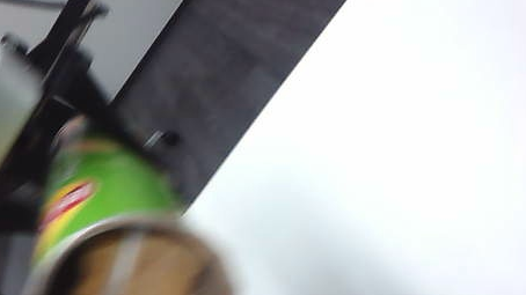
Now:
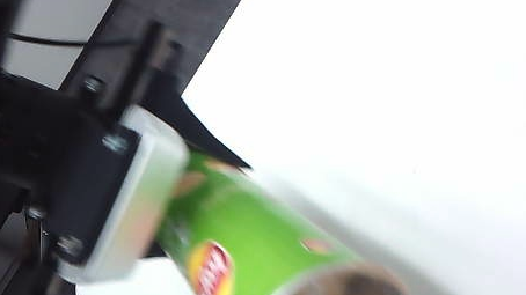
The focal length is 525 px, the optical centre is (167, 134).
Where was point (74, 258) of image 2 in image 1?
moved
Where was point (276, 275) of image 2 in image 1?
moved
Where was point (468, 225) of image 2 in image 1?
out of view
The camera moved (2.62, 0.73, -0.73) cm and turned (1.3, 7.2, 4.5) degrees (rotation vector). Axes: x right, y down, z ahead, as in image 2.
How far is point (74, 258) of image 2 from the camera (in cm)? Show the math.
Match in image 1: it moved, so can't triangulate
Depth by eye ~ 21.7 cm
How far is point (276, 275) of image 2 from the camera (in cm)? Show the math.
Match in image 1: it moved, so can't triangulate
Depth by eye ~ 19.9 cm
